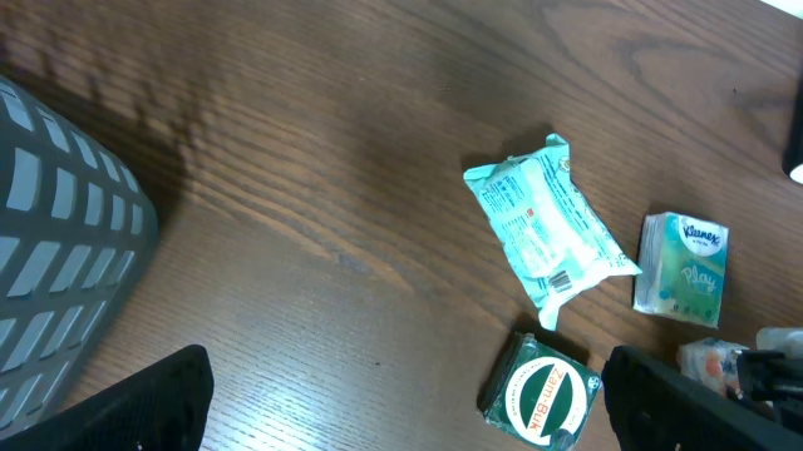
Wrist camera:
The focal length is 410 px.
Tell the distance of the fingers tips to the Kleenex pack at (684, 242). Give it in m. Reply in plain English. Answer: The gap is 0.277 m.
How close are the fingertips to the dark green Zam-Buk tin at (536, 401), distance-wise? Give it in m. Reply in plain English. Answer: Approximately 0.209 m.
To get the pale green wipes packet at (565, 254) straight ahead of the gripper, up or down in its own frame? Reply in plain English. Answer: To aim directly at the pale green wipes packet at (565, 254), the end effector must shift, in its own frame, down.
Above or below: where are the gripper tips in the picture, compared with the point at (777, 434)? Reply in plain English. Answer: The gripper tips appear above the point at (777, 434) in the picture.
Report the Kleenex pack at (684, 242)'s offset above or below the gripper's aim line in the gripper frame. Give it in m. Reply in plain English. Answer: For the arm to point straight at the Kleenex pack at (684, 242), its up/down shift in the gripper frame is 0.064 m down.
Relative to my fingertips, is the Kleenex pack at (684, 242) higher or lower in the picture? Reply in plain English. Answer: The Kleenex pack at (684, 242) is higher in the picture.
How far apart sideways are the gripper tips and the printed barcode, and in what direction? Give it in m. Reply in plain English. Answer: Something like 0.104 m right.
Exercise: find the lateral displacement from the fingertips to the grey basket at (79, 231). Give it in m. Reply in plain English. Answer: 0.144 m left to line up with the grey basket.
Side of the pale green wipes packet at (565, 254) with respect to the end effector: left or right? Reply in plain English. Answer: Easy: right.
